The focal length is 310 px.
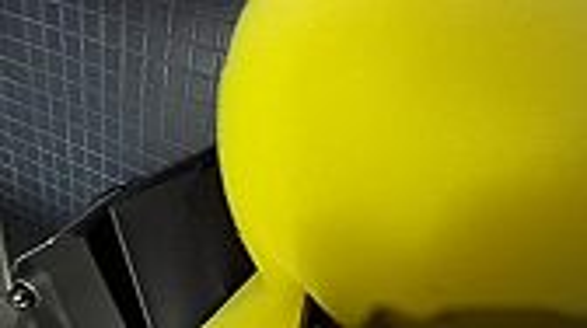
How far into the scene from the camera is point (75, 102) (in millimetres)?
678

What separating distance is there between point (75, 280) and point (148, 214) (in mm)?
156

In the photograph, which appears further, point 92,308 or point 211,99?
point 211,99

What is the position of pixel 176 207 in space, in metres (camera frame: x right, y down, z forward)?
(-0.138, 0.052, 0.386)

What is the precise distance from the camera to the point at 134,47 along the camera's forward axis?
56.4cm

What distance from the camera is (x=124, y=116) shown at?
64.5 cm

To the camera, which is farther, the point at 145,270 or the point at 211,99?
the point at 211,99

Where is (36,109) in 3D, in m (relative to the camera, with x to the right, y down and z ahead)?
(-0.597, -0.137, 0.727)

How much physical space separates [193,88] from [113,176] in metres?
0.341

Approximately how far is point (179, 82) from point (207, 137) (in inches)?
4.47

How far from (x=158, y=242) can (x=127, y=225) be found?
0.063m

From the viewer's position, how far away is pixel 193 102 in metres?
0.569

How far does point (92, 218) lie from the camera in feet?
1.433

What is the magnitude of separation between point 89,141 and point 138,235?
412mm

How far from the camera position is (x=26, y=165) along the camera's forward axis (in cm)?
82.7

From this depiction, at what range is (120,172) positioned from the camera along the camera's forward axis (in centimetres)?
71.6

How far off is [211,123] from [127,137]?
22.3cm

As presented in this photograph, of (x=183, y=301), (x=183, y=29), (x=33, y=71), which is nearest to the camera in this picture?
(x=183, y=301)

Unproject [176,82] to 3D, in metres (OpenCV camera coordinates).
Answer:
(-0.201, -0.157, 0.565)

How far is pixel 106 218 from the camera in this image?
17.26 inches

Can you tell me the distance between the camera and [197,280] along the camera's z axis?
1.273 feet

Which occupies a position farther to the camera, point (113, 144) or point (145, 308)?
point (113, 144)

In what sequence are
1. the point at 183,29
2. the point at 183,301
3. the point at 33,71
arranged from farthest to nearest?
1. the point at 33,71
2. the point at 183,29
3. the point at 183,301
